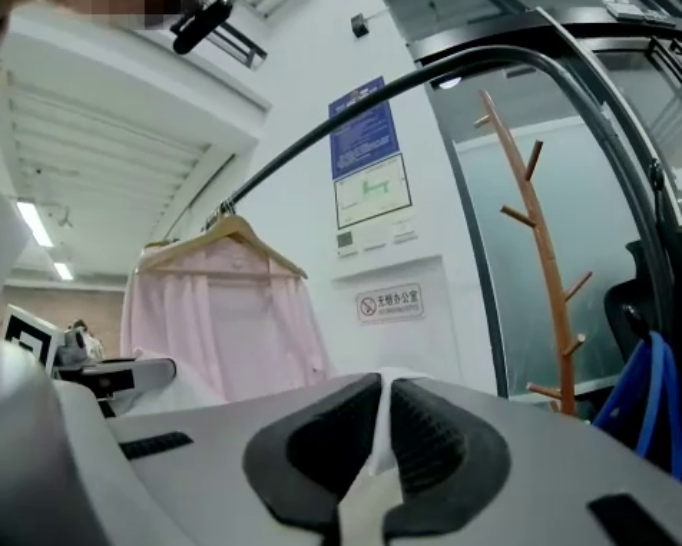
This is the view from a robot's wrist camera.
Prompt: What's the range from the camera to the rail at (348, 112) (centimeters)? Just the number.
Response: 32.8

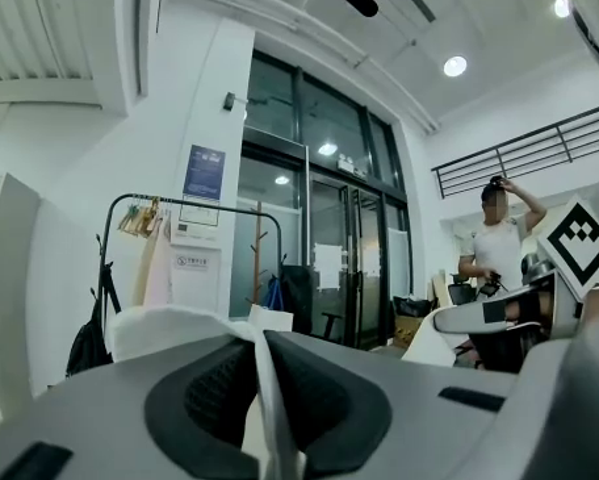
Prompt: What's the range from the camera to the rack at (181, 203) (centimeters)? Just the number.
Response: 99.3

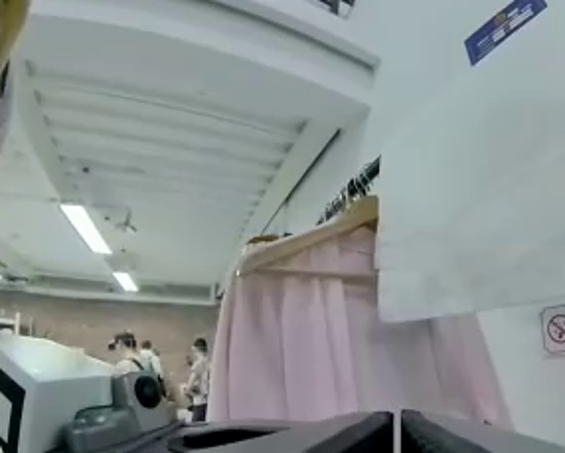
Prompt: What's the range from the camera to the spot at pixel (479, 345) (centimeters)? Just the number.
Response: 44.2

